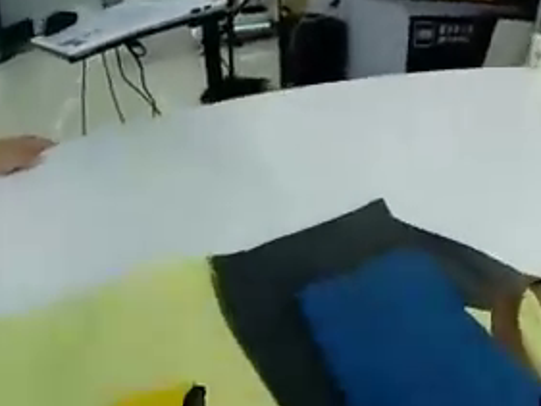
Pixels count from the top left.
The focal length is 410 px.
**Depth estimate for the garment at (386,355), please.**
0.21 meters

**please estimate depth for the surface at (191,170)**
0.42 meters

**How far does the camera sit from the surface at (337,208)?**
0.34 meters

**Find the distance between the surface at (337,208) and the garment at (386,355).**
0.15 meters

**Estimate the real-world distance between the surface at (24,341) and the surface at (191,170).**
0.24 meters

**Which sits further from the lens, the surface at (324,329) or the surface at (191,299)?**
The surface at (191,299)

